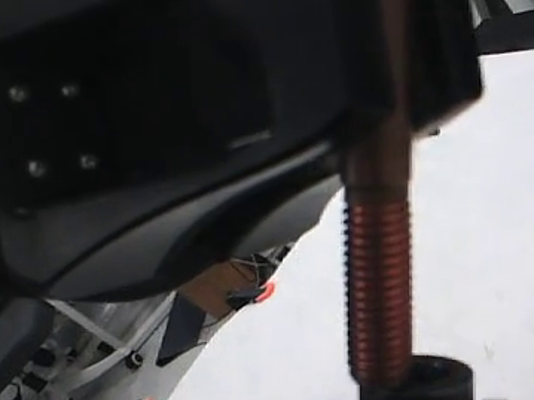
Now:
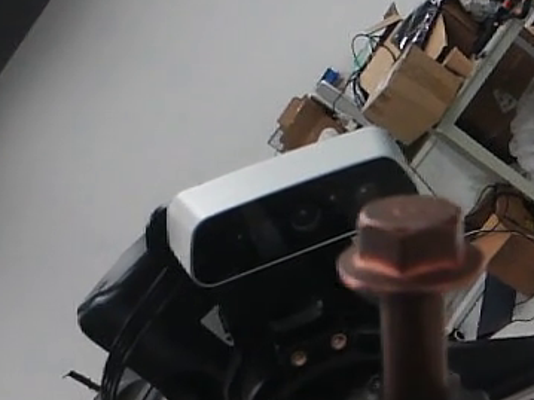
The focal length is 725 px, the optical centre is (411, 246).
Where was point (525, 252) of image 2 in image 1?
[221, 275]
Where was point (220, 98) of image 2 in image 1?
out of view
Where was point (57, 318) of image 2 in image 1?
out of view
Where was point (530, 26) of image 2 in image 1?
hidden
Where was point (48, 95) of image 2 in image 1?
out of view
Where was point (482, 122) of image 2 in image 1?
hidden
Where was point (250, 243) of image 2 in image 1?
moved
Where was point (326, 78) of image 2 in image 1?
hidden
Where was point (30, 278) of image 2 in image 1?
out of view
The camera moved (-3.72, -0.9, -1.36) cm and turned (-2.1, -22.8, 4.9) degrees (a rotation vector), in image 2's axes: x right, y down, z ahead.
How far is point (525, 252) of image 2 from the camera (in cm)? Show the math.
In image 1: (221, 275)
Lens distortion: small
Corrected for the turn = (221, 275) rotated by (2.1, 22.8, -4.9) degrees = (516, 251)
Disparity in x = 516 − 525 = -9 px, too small to triangulate
Estimated depth ≈ 219.8 cm
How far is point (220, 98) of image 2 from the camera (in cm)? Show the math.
In image 1: out of view, so can't triangulate
Estimated depth ≈ 325.3 cm
